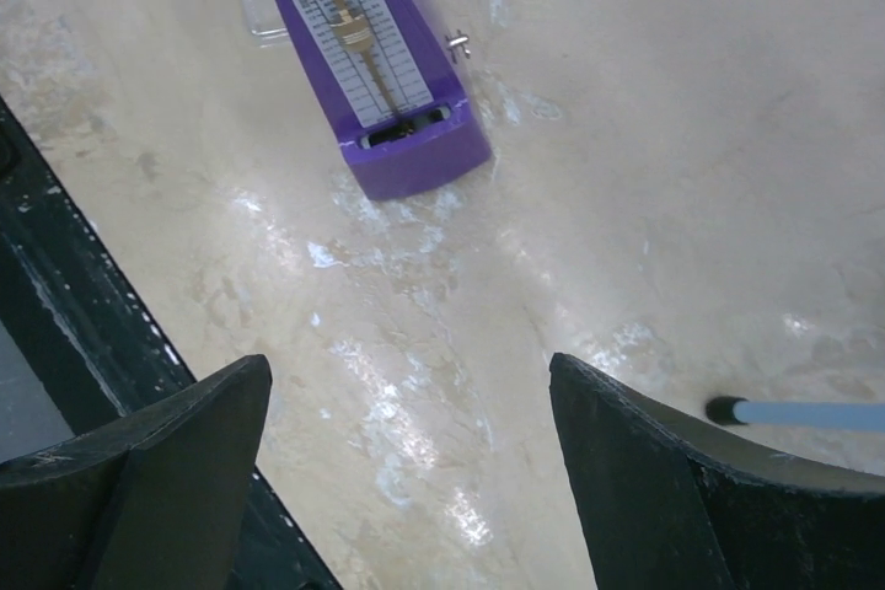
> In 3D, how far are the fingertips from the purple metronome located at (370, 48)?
From the end effector fingertips to the purple metronome located at (370, 48) it is 17.2 centimetres.
